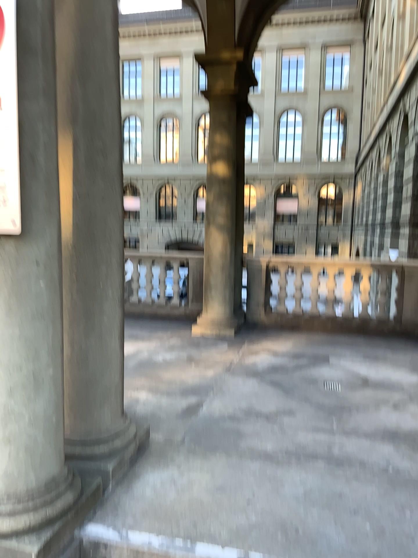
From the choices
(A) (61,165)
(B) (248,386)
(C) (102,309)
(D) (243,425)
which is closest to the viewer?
(A) (61,165)

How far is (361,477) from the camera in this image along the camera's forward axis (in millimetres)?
2572

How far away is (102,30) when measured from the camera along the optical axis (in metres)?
2.48

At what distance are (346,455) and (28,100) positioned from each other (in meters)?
2.54

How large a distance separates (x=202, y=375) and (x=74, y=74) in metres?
2.71

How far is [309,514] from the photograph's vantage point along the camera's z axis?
2.23 meters

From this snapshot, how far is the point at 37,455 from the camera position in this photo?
2041 mm

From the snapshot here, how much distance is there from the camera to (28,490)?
2.03 metres

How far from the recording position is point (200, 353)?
4.96 metres

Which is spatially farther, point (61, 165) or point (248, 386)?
point (248, 386)

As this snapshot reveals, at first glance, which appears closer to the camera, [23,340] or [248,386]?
[23,340]

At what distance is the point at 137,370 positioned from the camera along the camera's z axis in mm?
4164

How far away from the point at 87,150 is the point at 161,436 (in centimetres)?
183

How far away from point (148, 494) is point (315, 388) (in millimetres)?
1858

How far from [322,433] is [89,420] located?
4.89 feet

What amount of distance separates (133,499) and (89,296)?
109 cm

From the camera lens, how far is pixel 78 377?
2619 millimetres

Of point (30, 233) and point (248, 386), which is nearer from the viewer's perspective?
point (30, 233)

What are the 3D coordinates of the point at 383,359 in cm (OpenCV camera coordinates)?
(179, 89, 473)

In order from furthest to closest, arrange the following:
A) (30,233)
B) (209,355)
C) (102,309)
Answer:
(209,355) → (102,309) → (30,233)

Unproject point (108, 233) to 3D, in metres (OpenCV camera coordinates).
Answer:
(-0.56, -0.22, 2.61)

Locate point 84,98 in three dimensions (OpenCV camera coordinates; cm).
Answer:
(-66, -94, 248)

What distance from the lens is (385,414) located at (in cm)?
325
